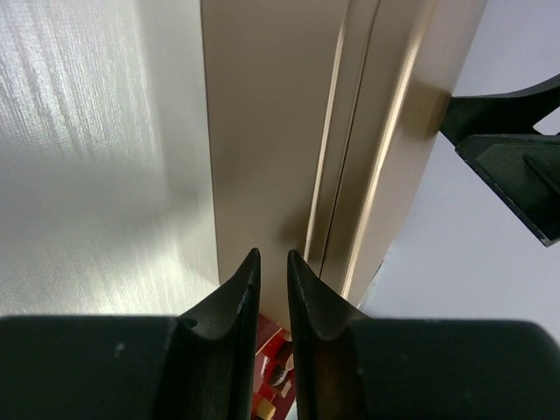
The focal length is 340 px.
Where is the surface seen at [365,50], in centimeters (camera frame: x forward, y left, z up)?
(9.9, -2.4, 4.7)

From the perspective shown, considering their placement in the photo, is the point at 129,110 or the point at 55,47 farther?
the point at 129,110

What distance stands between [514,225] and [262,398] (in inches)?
23.74

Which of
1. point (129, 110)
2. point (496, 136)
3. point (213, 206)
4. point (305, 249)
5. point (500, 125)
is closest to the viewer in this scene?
point (129, 110)

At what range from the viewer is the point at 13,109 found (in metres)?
0.08

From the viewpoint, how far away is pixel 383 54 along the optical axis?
0.318ft

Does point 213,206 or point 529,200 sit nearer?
point 213,206

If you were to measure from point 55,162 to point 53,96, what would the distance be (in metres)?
0.02

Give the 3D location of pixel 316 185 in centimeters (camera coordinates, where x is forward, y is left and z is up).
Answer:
(12.9, -1.3, 1.0)

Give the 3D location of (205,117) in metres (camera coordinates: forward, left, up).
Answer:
(0.138, 0.030, 0.038)

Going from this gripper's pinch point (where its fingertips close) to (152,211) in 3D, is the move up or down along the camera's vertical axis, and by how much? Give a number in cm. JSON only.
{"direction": "up", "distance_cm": 1.8}

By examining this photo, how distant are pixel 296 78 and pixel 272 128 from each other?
0.068ft

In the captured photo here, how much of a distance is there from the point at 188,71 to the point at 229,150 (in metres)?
0.03

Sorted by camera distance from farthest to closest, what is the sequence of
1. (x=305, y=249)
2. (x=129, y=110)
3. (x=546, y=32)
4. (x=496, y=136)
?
(x=546, y=32) > (x=496, y=136) > (x=305, y=249) > (x=129, y=110)

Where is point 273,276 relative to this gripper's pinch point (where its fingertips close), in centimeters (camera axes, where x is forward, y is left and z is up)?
(2.2, 0.0, -1.4)

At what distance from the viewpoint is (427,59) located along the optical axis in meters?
0.11

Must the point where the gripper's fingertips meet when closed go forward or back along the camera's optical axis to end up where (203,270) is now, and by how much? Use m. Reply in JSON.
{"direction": "forward", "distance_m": 0.037}

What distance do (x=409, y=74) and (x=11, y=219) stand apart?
0.12 meters

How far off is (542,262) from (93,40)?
0.84 m

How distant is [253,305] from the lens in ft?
0.27

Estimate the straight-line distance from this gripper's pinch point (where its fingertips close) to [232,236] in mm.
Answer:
32

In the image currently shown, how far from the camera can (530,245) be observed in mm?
684

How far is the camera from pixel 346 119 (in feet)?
0.36

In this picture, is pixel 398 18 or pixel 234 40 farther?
pixel 234 40

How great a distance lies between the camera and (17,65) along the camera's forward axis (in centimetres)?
8.0

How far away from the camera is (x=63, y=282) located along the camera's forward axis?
11.4 cm

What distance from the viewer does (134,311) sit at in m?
0.15
